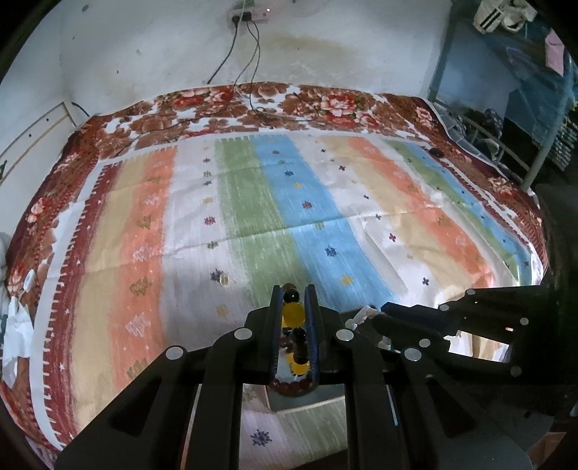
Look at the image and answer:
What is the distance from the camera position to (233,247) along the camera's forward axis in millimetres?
354

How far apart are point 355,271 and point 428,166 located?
619mm

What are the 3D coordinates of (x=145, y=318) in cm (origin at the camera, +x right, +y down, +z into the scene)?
(-20.7, 11.2, 24.8)

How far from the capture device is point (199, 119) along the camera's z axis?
0.694 m

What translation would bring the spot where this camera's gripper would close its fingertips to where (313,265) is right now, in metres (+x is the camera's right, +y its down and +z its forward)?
(0.033, 0.009, 0.221)

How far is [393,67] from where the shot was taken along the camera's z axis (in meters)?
0.906

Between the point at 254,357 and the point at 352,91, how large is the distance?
3.938 feet

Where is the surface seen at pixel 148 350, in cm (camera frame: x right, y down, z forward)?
(-18.9, 14.7, 21.8)

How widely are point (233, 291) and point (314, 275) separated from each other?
125mm

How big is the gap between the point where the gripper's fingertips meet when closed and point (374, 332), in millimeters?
69

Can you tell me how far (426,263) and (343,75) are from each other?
41.83 inches

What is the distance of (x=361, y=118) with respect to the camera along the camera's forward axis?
878 millimetres

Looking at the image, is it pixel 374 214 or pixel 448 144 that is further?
pixel 448 144

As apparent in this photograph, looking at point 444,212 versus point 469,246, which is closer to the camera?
point 469,246

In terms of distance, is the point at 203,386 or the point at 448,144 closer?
the point at 203,386

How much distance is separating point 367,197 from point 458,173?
1.961 ft

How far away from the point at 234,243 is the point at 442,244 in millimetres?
431

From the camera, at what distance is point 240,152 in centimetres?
56.1

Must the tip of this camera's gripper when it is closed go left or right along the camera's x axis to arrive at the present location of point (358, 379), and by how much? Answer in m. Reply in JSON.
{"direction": "right", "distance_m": 0.020}

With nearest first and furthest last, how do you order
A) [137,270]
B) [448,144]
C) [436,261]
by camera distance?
[137,270] < [436,261] < [448,144]

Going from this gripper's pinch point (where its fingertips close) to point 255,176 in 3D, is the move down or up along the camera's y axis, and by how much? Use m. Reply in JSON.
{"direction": "up", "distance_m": 0.178}

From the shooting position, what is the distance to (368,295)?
0.322 m

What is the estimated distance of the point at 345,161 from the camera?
0.585m

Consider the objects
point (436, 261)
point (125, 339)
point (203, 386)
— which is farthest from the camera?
point (436, 261)

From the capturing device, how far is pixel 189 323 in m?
0.259

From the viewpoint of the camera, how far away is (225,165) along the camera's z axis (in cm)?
51.1

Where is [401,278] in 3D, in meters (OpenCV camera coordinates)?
(0.185, 0.069, 0.343)
